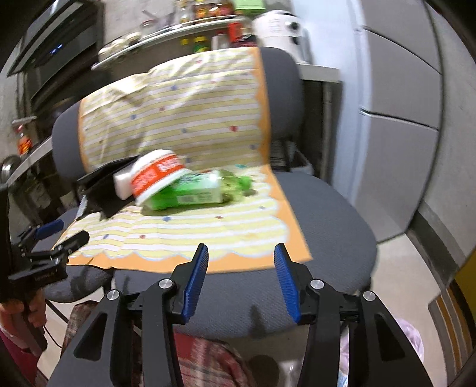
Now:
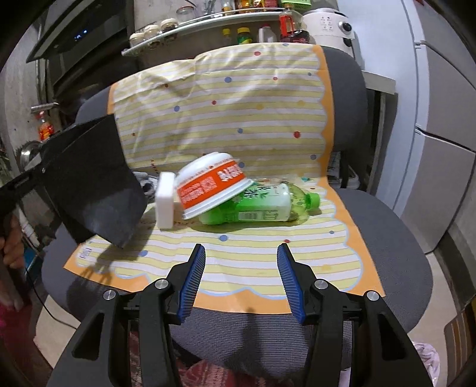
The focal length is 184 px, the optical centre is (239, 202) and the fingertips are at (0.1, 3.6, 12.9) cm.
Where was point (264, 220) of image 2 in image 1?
[202, 202]
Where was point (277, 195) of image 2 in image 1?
[208, 179]
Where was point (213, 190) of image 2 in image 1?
[154, 180]
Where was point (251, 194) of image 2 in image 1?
[186, 181]
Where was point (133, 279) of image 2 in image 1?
[94, 256]
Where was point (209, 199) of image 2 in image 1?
[151, 187]
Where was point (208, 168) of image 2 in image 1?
[150, 162]
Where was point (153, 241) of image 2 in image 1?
[113, 227]
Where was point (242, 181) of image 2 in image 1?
[179, 170]
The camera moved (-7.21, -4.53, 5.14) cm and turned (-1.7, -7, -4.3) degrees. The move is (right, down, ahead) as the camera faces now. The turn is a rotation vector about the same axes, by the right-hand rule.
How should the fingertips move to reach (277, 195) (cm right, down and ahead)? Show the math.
Match in image 1: (208, 179)
Lens distortion: small
Without the rotation = (208, 179) rotated by (1.7, 7, 4.3) degrees = (233, 172)
Disparity in x = 233 - 277 = -44 px
Pixels from centre = 233 - 239 = -6 px
Depth = (focal length * move right - pixels from centre * move ahead) / disparity = (184 * (-7.21) - (-6) * 5.14) / (-44) = (-1326.64 - (-30.84)) / (-44) = -1295.8 / (-44) = 29.4 cm
Right of the camera = (x - centre x) * depth / focal length = (277 - 239) * 29.4 / 184 = 6.1 cm
Down from the camera = (y - centre y) * depth / focal length = (195 - 202) * 29.4 / 184 = -1.1 cm
Offset = (right, down, depth) - fingertips = (6.1, -1.1, 29.4) - (0.1, 3.6, 12.9) = (6.0, -4.7, 16.5) cm
Between the fingers? no
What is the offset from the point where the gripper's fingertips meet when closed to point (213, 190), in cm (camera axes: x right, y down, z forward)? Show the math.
Match in image 1: (154, 180)
Lens distortion: too large to triangulate
Depth by eye: about 27.4 cm
Right of the camera = (x - centre x) * depth / focal length = (213 - 239) * 27.4 / 184 = -3.9 cm
Down from the camera = (y - centre y) * depth / focal length = (190 - 202) * 27.4 / 184 = -1.8 cm
Offset = (right, down, depth) - fingertips = (-3.9, -1.8, 27.4) - (0.1, 3.6, 12.9) = (-4.0, -5.4, 14.5) cm
Between the fingers? no
